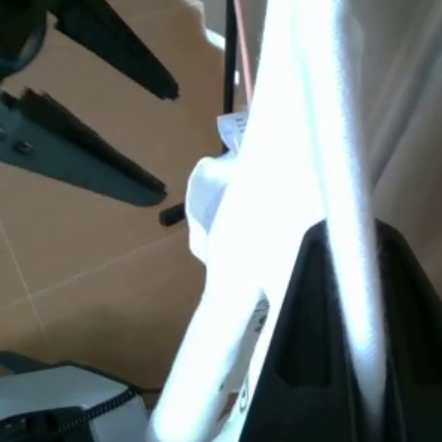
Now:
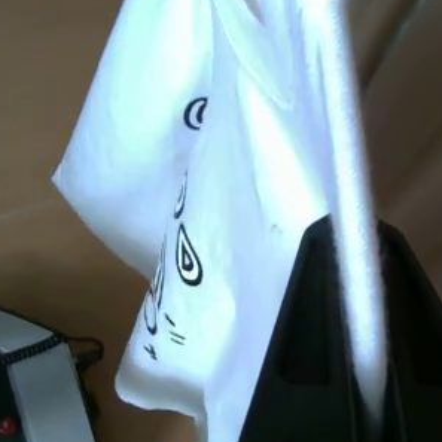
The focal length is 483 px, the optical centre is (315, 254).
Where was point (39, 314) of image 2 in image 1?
[114, 369]
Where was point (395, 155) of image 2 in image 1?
[441, 188]
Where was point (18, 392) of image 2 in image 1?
out of view
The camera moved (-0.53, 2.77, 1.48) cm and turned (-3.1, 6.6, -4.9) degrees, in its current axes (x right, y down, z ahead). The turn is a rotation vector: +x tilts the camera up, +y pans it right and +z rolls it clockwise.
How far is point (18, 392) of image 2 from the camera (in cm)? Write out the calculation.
Match in image 1: out of view, so can't triangulate
Estimated depth ≈ 85.1 cm
